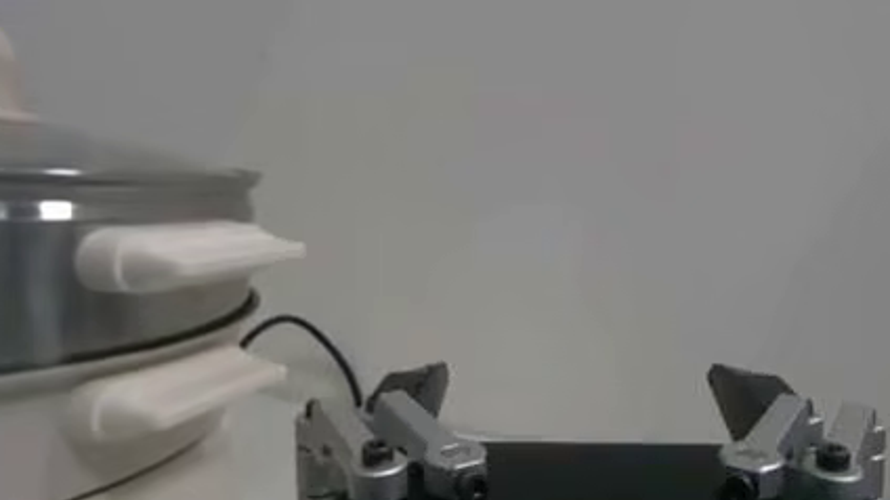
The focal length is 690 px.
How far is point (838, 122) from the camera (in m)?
0.509
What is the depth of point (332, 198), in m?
0.634
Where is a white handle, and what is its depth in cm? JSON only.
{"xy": [133, 259], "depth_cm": 25.1}
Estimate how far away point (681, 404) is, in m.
0.554
